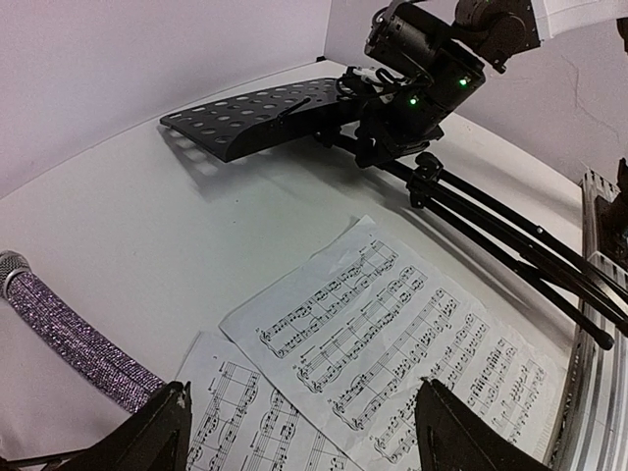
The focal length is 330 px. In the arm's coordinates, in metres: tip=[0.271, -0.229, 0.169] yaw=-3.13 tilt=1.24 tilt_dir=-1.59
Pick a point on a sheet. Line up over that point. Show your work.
Sheet: pixel (345, 336)
Where the gripper would land: (283, 459)
Error right in the image ≈ 0.052 m
Error up in the image ≈ 0.110 m
Image right, in the arm's axes = (cos(yaw), sin(yaw)) = (cos(-3.13), sin(-3.13)) = (-1.000, -0.012)
Image up, in the arm's axes = (-sin(yaw), cos(yaw)) = (0.012, -1.000)
Move = error right · image right + error up · image up = 0.052 · (-1.000, -0.012) + 0.110 · (0.012, -1.000) = (-0.051, -0.111) m
New position = tip + move = (0.271, -0.229) + (-0.051, -0.111) = (0.220, -0.340) m
Distance to move = √((-0.051)² + (-0.111)²) = 0.122 m
Lined up already (within 0.02 m)? 0.122 ≥ 0.02, so no
